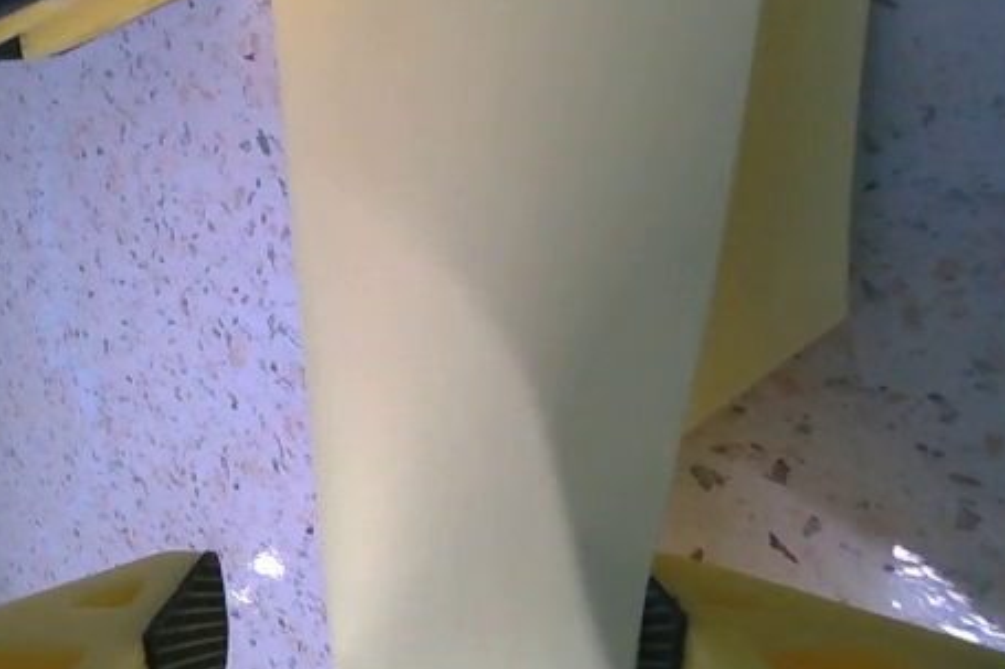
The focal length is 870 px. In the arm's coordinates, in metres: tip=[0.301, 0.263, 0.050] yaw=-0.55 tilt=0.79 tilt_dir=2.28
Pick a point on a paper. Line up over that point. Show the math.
Paper: pixel (517, 29)
Spot straight below the gripper: (590, 481)
Gap right in the image: about -0.015 m
Gap up in the image: about 0.060 m
Image right, in the arm's axes = (cos(yaw), sin(yaw)) = (cos(-0.55), sin(-0.55)) = (0.853, -0.523)
Image up, in the arm's axes = (-sin(yaw), cos(yaw)) = (0.523, 0.853)
Move = gap right * image right + gap up * image up = -0.015 * (0.853, -0.523) + 0.060 * (0.523, 0.853) = (0.019, 0.059) m
New position = tip + move = (0.301, 0.263) + (0.019, 0.059) = (0.320, 0.322) m
Distance to move = sqrt(0.019^2 + 0.059^2) = 0.062 m
Already lined up (within 0.02 m)? 0.062 >= 0.02, so no
